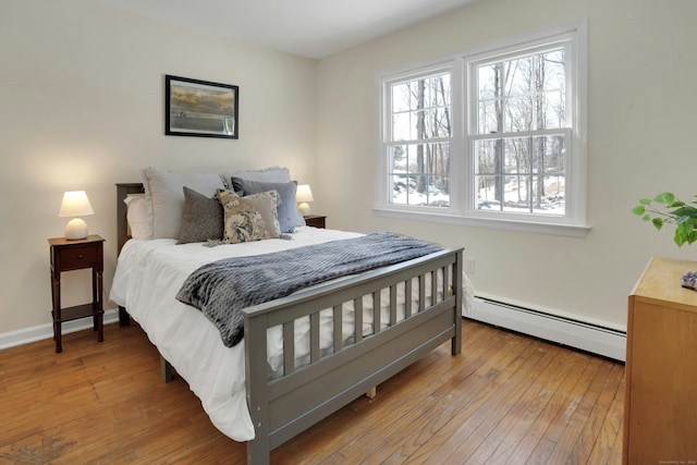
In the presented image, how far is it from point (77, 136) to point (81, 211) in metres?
0.62

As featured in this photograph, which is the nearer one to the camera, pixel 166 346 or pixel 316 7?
pixel 166 346

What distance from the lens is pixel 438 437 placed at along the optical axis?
5.84 ft

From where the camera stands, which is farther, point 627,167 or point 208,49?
point 208,49

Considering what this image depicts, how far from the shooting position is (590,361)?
248cm

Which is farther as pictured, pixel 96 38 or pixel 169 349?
pixel 96 38

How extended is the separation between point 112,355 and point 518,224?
9.54 ft

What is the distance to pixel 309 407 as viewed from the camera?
1.67 meters

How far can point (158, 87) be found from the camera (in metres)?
3.26

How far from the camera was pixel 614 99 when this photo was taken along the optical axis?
2402 mm

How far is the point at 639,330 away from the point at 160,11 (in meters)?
3.58

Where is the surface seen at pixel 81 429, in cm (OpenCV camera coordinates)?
(-122, 90, 183)

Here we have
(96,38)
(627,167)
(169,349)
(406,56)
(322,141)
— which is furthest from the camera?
(322,141)

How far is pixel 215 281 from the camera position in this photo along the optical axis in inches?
68.5

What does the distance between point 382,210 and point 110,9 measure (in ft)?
8.81

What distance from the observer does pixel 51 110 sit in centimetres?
279

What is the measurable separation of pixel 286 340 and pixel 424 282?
97 centimetres

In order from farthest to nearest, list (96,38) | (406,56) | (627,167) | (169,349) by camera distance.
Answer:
1. (406,56)
2. (96,38)
3. (627,167)
4. (169,349)

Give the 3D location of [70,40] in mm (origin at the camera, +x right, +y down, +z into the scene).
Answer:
(-1965, -1354, 2824)

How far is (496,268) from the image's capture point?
3.07m

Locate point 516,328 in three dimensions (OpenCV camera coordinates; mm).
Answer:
(1226, 698, 2914)

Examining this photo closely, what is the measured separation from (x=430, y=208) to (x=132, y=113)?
2.55m

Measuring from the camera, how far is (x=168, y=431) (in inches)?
71.6
